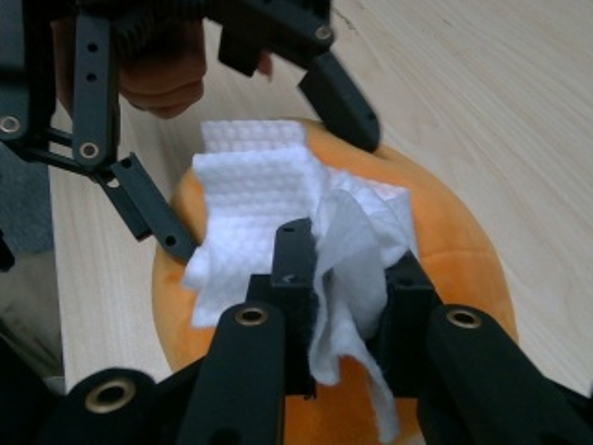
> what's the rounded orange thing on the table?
It looks like a soft, stuffed cushion or plush toy.
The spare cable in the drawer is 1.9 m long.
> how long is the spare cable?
The spare cable is 1.9 m long.
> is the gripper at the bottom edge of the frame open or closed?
closed on something
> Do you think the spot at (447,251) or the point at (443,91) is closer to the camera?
The spot at (447,251)
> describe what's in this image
A black gripper pinches a white textured wipe over a round orange plush on a light wood table, with a second black gripper and part of a hand at the top left.
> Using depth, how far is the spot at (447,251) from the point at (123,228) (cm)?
19.5 cm
